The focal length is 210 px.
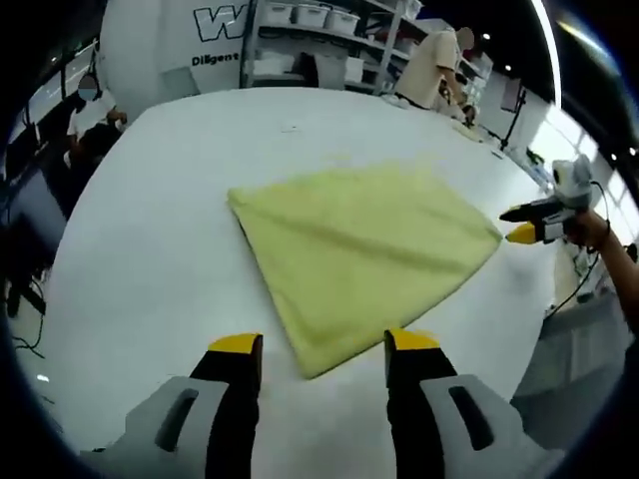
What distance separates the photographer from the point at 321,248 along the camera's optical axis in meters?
0.205

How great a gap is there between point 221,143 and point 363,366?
0.400 meters

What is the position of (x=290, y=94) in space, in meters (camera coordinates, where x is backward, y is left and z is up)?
(-0.685, 0.134, 0.571)

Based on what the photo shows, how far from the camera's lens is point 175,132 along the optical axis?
356 mm

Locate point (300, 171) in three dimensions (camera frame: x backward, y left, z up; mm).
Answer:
(-295, 35, 99)

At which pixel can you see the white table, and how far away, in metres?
(151, 199), 0.213 metres

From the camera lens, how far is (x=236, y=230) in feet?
0.679

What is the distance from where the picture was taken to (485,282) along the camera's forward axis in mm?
217

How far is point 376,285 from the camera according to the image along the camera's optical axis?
190mm

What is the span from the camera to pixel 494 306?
19.4cm

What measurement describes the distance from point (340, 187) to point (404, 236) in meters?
0.106

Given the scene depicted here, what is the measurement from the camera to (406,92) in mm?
1157

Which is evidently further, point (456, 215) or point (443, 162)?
point (443, 162)

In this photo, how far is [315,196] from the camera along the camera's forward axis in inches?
10.04

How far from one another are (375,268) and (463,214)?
232mm

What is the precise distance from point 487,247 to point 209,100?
90.2 centimetres

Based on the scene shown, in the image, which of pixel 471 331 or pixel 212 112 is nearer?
pixel 471 331

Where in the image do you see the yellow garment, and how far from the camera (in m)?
(365, 255), 0.211 m

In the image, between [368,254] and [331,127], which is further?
[331,127]
